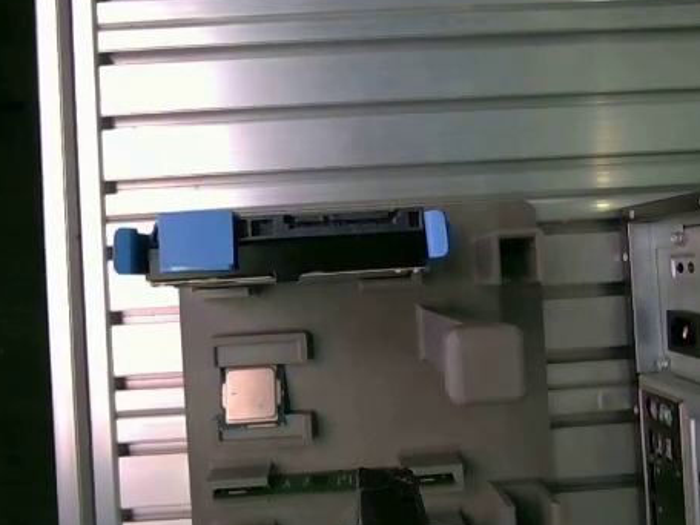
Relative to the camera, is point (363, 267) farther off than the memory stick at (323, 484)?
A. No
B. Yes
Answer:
A. No
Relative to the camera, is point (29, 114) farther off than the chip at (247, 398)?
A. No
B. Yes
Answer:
B. Yes
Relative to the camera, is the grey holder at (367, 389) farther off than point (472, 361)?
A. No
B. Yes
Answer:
B. Yes
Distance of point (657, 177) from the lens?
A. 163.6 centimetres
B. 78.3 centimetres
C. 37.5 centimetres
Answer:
C. 37.5 centimetres
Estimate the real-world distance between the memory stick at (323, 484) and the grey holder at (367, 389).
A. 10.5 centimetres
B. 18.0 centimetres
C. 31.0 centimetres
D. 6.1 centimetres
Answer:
D. 6.1 centimetres
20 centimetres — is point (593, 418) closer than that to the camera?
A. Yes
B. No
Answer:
B. No
